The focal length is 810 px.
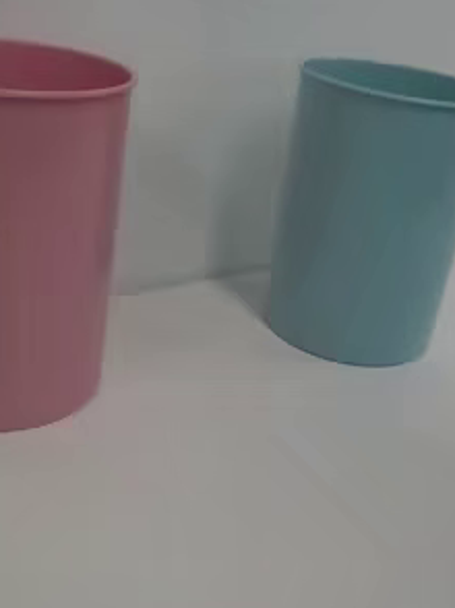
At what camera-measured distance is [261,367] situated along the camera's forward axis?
66.2 centimetres

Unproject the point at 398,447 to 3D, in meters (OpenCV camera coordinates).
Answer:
(0.120, 0.101, 0.569)

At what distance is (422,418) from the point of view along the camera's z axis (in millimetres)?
610

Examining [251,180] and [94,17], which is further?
[251,180]

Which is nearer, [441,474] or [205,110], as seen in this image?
[441,474]

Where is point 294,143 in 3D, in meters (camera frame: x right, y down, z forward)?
(0.055, -0.130, 0.660)

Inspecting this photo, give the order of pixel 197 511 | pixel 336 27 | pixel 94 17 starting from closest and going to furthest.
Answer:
pixel 197 511, pixel 94 17, pixel 336 27

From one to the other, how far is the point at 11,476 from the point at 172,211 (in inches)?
12.15

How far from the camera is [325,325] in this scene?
67.0 centimetres

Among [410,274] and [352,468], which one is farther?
[410,274]

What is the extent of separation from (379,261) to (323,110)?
0.124 metres

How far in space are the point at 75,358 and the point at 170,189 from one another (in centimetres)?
22.5

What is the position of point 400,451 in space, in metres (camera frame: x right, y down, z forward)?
(0.120, 0.103, 0.563)

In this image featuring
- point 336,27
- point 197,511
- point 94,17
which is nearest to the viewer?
point 197,511

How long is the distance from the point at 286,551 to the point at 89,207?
9.16 inches

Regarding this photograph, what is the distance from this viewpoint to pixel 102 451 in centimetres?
52.7

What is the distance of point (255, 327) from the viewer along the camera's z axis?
2.374 feet

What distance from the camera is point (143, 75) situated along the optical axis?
649 millimetres

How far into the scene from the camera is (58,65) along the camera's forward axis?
571mm

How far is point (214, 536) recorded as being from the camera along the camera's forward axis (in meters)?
0.461

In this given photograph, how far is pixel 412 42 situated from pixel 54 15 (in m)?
0.375

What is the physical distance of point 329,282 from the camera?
0.655m

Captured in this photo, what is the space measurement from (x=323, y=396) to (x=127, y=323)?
0.601 feet
